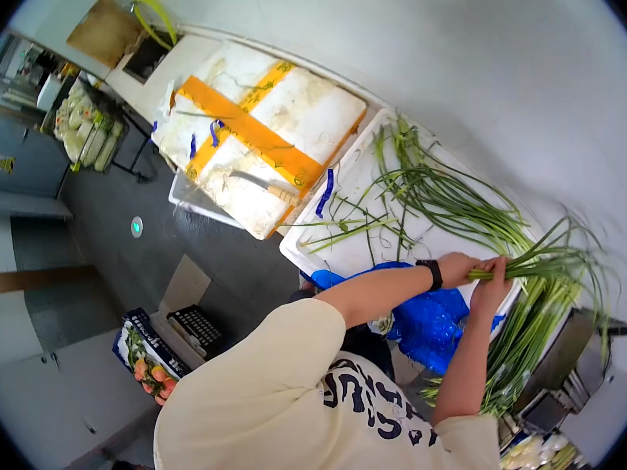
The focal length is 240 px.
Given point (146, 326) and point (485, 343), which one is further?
point (146, 326)

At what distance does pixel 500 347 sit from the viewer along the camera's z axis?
481mm

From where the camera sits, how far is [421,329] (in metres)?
0.532

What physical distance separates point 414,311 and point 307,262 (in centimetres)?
29.6

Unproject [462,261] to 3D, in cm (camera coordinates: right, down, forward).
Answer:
(31.1, 5.7, 43.3)

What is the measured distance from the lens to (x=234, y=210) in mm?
601

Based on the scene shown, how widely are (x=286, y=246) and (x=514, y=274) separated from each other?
0.512 meters

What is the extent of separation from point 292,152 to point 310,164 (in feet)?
0.177

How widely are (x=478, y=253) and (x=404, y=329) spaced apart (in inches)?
10.51

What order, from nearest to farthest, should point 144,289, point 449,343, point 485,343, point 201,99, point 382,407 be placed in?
point 382,407 → point 485,343 → point 449,343 → point 201,99 → point 144,289

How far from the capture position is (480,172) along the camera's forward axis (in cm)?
48.8

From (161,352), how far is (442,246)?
50.68 inches

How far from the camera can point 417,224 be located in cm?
54.6

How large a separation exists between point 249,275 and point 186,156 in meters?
0.983

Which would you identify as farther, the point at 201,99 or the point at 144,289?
the point at 144,289

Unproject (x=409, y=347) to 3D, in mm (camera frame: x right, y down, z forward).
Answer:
(236, 281, 518)

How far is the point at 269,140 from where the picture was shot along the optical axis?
57.9 cm

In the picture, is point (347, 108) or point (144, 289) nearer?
point (347, 108)

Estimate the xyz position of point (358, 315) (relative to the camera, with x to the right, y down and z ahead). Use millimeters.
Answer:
(70, 126, 359)

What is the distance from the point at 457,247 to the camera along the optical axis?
1.704 feet

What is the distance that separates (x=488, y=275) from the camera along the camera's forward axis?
359 mm

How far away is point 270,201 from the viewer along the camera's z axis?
0.577 metres

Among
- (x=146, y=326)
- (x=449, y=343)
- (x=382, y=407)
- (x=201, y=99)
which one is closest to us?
(x=382, y=407)
